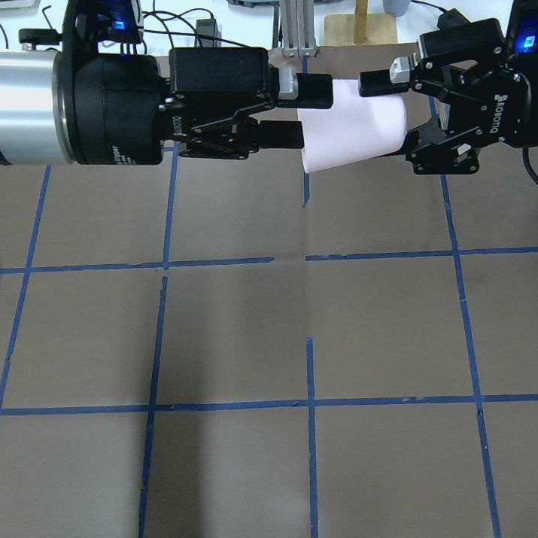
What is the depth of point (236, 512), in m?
0.731
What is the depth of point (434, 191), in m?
0.925
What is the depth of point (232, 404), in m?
0.793
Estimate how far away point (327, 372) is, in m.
0.803
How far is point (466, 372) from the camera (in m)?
0.796
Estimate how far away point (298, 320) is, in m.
0.841
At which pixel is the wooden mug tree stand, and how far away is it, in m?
(359, 27), 1.141 m
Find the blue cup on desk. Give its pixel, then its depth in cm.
(394, 6), 118.1 cm
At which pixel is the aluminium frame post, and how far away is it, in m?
(297, 13), 0.974 m
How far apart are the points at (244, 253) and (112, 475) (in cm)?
39.4
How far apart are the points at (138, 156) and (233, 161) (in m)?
0.629
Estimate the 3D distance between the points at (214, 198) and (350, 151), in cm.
55.5
